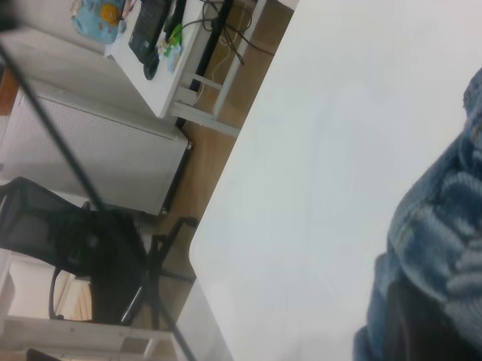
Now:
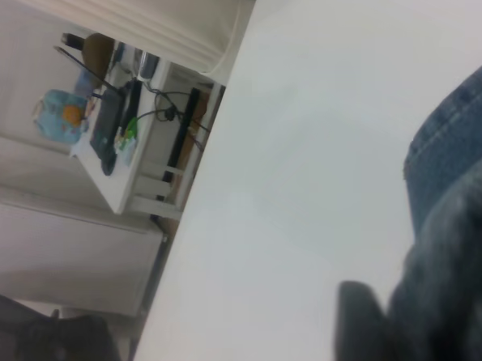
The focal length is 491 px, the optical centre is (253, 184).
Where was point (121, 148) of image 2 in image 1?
[165, 54]
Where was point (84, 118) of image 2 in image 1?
[122, 19]
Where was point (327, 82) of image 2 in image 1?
[402, 19]
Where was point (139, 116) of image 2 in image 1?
[185, 23]
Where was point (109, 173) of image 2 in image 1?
[151, 78]
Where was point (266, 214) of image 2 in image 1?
[330, 130]
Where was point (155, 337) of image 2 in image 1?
[215, 224]
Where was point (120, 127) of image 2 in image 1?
[164, 32]
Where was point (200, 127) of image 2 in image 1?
[243, 40]
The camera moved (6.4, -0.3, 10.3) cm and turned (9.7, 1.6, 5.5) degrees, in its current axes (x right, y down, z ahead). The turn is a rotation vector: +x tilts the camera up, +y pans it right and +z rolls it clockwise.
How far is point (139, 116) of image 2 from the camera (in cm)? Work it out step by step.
Same point in image 1: (185, 23)
Lens distortion: small
With the camera's turn undone = (185, 23) rotated by (-9.7, -1.6, -5.5) degrees = (163, 118)
Disparity in x = 163 - 139 = 24 px
Pixels from centre = 163 - 253 = -90 px
Depth = (focal length * move right - pixels from centre * move ahead) / disparity = (491 * 6.4 - (-90) * 10.3) / 24 = (3142.4 - (-927)) / 24 = 4069.4 / 24 = 169.6 cm
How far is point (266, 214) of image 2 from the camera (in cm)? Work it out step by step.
Same point in image 1: (330, 130)
Lens distortion: small
With the camera's turn undone = (330, 130) rotated by (-9.7, -1.6, -5.5) degrees = (314, 207)
Disparity in x = 314 - 266 = 48 px
Pixels from centre = 314 - 253 = 61 px
Depth = (focal length * move right - pixels from centre * move ahead) / disparity = (491 * 6.4 - 61 * 10.3) / 48 = (3142.4 - 628.3) / 48 = 2514.1 / 48 = 52.4 cm
